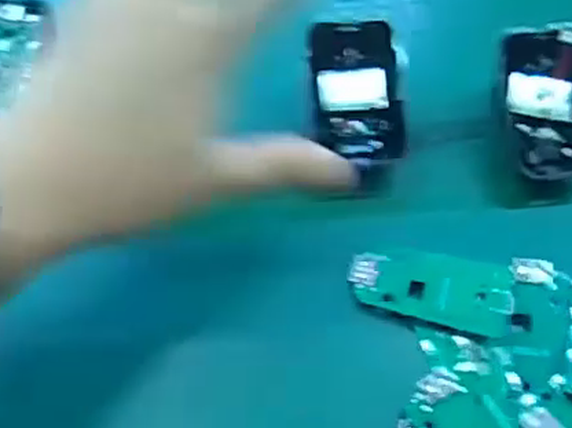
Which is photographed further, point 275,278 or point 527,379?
point 275,278

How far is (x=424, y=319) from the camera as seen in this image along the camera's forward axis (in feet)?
1.012

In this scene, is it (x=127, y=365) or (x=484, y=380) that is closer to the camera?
(x=484, y=380)

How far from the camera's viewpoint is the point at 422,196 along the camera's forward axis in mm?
380

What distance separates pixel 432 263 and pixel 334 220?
80 mm

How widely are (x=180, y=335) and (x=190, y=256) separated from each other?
0.038 m

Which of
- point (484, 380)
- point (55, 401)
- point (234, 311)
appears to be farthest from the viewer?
point (234, 311)

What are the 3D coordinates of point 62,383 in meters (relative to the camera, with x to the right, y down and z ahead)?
(-0.098, 0.074, 0.338)

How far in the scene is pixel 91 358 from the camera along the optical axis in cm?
34.6

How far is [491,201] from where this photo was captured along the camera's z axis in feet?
1.222

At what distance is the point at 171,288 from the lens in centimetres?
36.7

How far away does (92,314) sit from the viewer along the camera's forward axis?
0.351m

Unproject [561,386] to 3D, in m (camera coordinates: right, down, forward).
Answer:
(0.104, 0.065, 0.286)

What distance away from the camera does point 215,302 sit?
1.213 ft

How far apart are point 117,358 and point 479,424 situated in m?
0.164

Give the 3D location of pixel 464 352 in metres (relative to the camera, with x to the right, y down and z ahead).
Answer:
(0.070, 0.055, 0.302)

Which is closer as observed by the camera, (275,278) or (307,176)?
(307,176)

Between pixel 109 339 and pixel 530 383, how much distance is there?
0.604 ft

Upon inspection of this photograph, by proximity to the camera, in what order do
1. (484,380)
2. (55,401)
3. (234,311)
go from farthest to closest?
(234,311) → (55,401) → (484,380)

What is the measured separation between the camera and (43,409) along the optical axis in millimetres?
332

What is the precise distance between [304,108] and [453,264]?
0.313 feet

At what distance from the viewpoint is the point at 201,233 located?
1.229 ft
